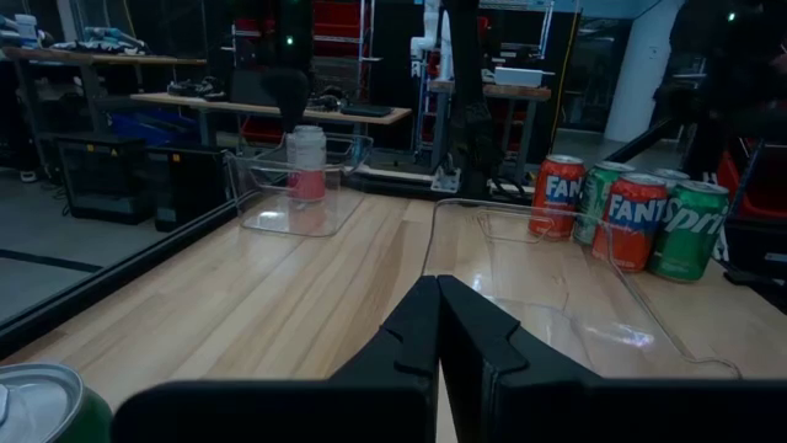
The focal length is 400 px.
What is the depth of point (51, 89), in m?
3.08
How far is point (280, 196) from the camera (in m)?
0.62
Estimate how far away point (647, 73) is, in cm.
387.6
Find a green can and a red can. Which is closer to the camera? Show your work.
Green can: pixel (692, 220), depth ≈ 47.9 cm
Red can: pixel (558, 185), depth ≈ 58.0 cm
Compare the depths: 47.9 < 58.0
Closer: green can
